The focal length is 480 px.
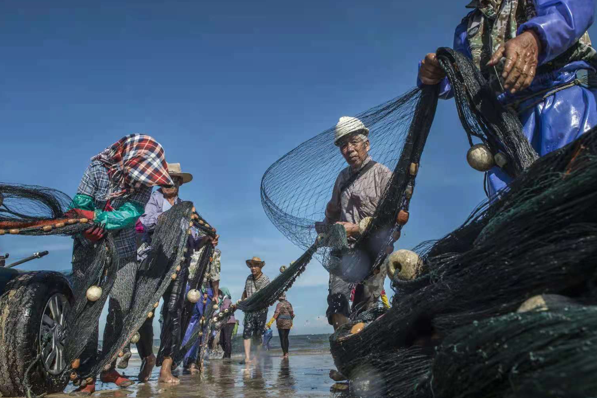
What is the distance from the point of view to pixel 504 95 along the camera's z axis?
262 centimetres

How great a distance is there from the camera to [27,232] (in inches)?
157

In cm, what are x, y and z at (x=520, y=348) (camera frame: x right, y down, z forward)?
(52, 35, 113)

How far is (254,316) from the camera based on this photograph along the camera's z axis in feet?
36.1

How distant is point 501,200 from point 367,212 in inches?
114

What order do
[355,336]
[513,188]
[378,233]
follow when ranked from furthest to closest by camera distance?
[378,233] → [355,336] → [513,188]

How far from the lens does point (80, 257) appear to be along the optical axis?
488 cm

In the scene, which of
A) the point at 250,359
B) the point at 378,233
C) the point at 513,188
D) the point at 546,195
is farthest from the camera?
the point at 250,359

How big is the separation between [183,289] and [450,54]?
440 cm

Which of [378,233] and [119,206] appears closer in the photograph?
[378,233]

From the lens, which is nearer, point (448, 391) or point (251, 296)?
point (448, 391)

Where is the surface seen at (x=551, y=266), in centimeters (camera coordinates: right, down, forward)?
(72, 19, 138)

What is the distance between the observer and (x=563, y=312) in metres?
1.15

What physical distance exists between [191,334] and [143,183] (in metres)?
3.50

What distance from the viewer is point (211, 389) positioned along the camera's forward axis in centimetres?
500

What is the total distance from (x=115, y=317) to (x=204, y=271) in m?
1.71

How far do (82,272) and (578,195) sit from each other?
15.3ft

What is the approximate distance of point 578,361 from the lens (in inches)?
38.9

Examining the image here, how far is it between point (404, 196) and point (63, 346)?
3.53m

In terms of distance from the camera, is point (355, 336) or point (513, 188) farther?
point (355, 336)

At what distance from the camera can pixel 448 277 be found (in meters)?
1.76

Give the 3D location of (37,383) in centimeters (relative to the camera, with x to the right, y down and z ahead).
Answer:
(-227, 160, 420)

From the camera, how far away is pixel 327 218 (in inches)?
193
